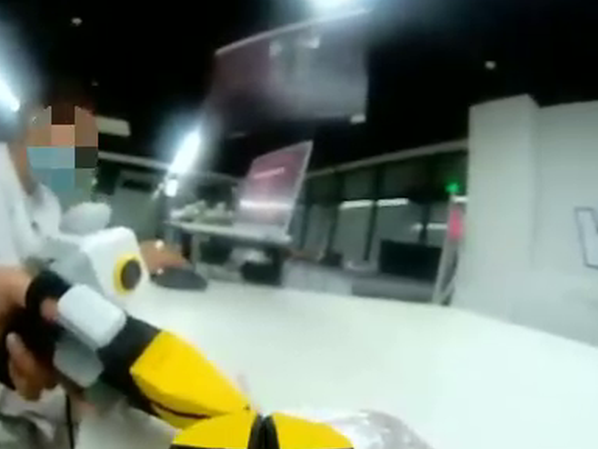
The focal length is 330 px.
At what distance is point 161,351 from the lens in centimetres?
12.4

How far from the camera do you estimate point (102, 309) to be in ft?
0.409

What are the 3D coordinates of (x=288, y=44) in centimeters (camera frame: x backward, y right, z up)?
(-87.2, -1.3, 53.0)

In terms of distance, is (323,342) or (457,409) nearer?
(457,409)

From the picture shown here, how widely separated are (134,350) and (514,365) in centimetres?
51.7

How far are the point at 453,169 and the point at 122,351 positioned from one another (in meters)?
3.695

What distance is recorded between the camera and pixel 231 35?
2.549m

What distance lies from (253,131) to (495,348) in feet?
2.626

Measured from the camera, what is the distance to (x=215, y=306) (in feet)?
1.632

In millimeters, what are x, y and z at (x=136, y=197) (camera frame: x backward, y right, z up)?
(-3919, -2084, 393)

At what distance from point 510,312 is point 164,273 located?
8.345 feet

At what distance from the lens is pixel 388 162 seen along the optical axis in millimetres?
4024

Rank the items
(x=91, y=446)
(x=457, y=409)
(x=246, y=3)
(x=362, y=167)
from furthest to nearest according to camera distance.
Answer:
(x=362, y=167)
(x=246, y=3)
(x=457, y=409)
(x=91, y=446)

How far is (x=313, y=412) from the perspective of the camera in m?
0.205

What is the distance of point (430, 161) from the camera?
3567 millimetres

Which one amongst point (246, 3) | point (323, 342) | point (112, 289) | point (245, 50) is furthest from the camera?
point (246, 3)

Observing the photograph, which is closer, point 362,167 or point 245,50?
point 245,50

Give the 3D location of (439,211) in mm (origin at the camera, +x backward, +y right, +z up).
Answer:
(-3345, 1520, 169)

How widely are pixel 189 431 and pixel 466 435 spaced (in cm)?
21.3

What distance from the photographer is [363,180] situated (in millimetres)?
4256

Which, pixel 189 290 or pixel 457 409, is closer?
pixel 457 409

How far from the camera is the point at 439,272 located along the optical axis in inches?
106.57

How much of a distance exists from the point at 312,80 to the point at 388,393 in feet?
2.491
